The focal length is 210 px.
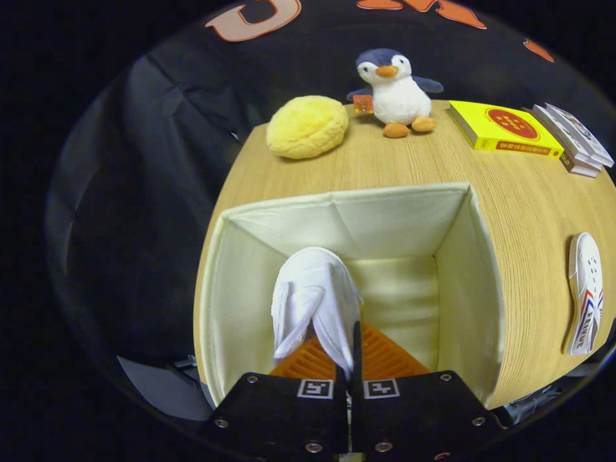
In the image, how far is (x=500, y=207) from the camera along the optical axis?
0.722ft

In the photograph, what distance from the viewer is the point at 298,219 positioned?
175mm

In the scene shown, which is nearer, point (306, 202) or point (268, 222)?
point (306, 202)

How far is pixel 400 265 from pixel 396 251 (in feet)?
0.098

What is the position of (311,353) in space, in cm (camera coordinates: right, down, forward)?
(-0.2, 7.7, 9.8)

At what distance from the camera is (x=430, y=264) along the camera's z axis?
8.63 inches

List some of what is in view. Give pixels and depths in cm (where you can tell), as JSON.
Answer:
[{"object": "penguin toy", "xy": [398, 94], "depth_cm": 26.9}, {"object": "yellow plush bun", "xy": [307, 126], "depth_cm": 31.6}, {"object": "white shoe", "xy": [314, 299]}, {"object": "wooden table", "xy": [527, 211], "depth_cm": 19.5}, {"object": "yellow book", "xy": [504, 128], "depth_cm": 22.5}, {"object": "open cream storage box", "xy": [342, 221], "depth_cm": 17.2}]

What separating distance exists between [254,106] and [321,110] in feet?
1.699

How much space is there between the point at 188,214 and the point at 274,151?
23.38 inches

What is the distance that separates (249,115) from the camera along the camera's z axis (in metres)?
0.694

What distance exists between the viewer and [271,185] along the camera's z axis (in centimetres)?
40.9

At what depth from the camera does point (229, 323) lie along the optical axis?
0.524 feet

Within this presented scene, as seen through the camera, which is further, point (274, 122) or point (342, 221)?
point (274, 122)

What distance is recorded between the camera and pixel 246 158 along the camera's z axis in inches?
19.10

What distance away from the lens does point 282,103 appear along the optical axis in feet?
2.037

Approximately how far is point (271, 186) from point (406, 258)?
294mm

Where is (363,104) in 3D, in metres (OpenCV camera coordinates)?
(0.091, -0.283, 0.328)

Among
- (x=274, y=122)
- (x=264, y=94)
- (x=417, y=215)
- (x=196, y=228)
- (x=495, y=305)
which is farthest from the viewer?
(x=196, y=228)
